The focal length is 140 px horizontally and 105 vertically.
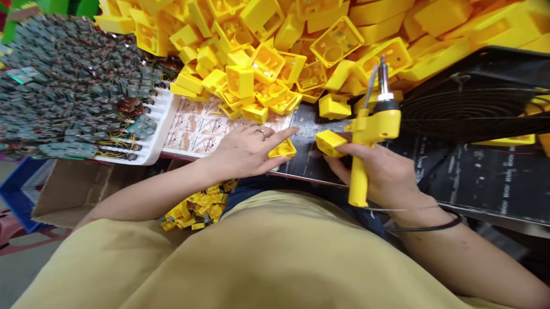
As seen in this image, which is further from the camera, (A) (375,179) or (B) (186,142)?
(B) (186,142)

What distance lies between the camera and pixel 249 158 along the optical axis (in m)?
0.182

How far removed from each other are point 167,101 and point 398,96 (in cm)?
39.2

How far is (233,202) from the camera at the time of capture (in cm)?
40.2

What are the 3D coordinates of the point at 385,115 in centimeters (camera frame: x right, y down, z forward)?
(10.7, -5.2, 16.4)

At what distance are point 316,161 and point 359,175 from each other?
0.267 feet

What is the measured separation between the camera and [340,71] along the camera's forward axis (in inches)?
8.32

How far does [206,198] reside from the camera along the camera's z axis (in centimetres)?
44.3

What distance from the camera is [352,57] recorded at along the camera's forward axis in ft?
0.754

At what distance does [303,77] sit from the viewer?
244mm

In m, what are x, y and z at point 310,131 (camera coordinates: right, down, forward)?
(0.061, -0.056, 0.273)

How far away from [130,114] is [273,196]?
0.377 m

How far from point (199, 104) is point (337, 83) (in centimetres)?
25.8

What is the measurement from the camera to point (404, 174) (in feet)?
0.596

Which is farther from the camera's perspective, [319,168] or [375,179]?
[319,168]

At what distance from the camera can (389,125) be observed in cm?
16.2

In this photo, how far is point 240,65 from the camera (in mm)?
199

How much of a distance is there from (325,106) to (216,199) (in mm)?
474

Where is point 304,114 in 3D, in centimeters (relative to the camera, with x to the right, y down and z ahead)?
(5.2, -9.9, 27.9)

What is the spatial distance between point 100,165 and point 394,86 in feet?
3.614
